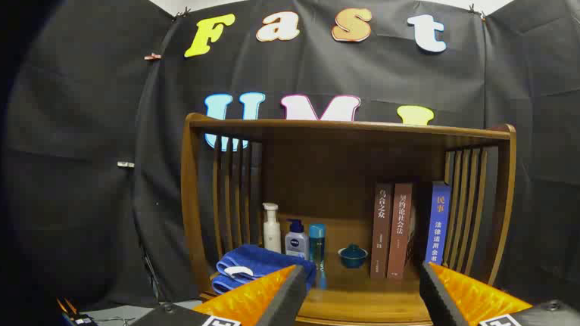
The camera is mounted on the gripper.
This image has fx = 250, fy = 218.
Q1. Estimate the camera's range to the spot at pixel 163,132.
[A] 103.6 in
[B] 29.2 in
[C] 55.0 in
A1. [C] 55.0 in

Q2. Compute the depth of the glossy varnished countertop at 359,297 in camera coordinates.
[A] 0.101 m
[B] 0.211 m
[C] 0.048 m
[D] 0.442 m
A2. [D] 0.442 m

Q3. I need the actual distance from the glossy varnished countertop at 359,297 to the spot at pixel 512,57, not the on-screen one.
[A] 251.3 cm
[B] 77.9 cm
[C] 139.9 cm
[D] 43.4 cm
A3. [C] 139.9 cm

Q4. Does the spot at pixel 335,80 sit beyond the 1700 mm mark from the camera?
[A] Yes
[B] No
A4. [B] No

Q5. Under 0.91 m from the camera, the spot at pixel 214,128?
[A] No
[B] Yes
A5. [B] Yes

